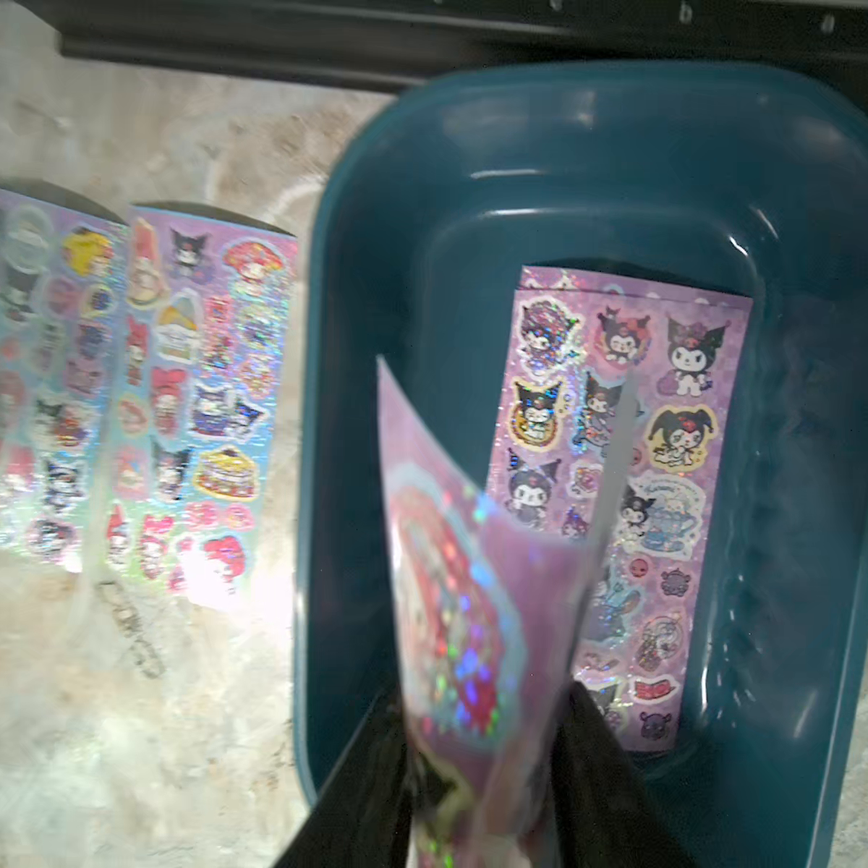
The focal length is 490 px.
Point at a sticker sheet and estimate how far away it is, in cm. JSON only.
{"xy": [210, 278], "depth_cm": 22.5}
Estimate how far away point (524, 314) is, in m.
0.201
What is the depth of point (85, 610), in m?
0.261
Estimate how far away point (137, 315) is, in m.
0.234
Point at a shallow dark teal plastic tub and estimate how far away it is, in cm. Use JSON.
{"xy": [712, 176], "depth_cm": 16.7}
